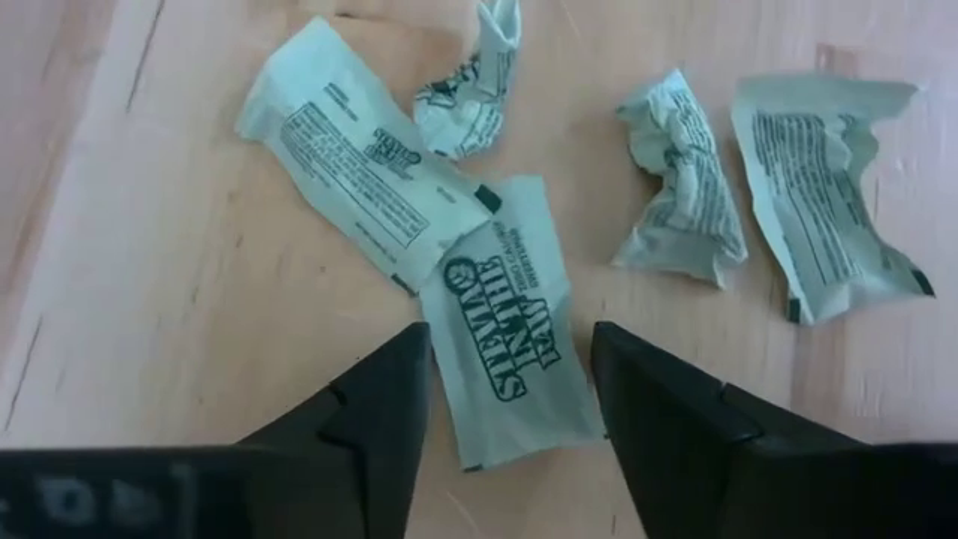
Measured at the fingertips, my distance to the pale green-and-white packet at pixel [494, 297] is 1.4 centimeters.
